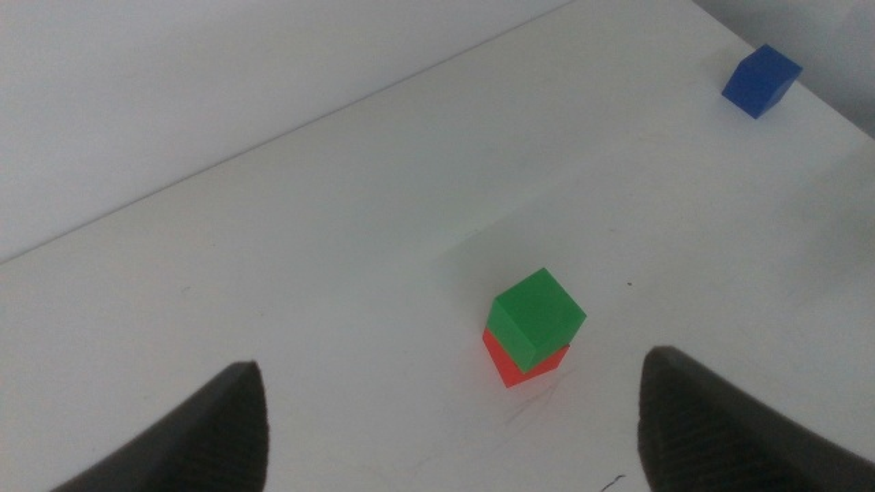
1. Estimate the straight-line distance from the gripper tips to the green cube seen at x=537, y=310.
35.0 cm.
